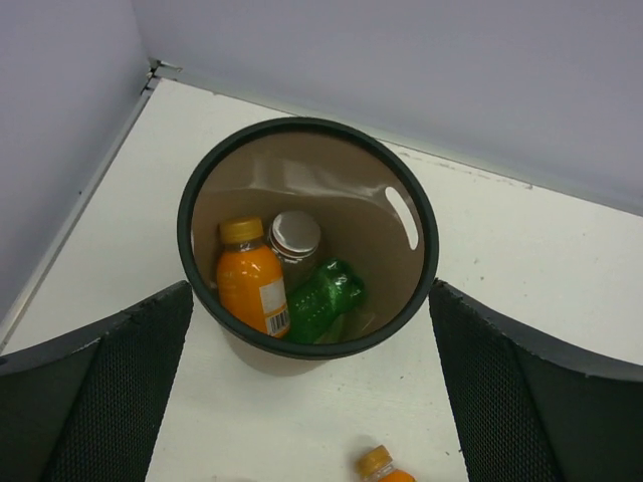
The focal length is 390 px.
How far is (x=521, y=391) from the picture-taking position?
0.259ft

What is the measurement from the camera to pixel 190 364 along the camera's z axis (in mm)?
460

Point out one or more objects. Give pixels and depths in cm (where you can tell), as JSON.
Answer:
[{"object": "clear bottle", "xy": [294, 238]}, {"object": "orange bottle", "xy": [251, 289], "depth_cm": 35.2}, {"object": "bin", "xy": [426, 217], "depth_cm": 31.0}, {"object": "green bottle", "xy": [327, 298], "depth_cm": 41.5}]

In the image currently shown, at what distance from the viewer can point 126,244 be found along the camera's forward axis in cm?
50.9

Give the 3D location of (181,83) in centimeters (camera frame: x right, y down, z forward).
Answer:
(-24.3, -26.6, 64.6)

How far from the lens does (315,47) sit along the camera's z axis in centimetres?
57.9

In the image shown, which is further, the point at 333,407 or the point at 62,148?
the point at 62,148

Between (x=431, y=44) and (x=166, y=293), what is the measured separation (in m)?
0.537

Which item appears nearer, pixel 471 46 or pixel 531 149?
pixel 471 46

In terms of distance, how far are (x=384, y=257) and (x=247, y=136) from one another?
0.530 feet

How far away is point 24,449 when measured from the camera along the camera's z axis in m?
0.070

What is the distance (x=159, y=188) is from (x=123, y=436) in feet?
1.659

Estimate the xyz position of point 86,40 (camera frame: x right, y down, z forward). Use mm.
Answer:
(-310, -262, 497)

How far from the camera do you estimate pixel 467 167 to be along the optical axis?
0.675 metres

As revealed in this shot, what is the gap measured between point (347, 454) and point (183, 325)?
0.377 meters

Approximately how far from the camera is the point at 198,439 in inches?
16.82

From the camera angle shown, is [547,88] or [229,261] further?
[547,88]

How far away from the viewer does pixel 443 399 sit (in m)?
0.493
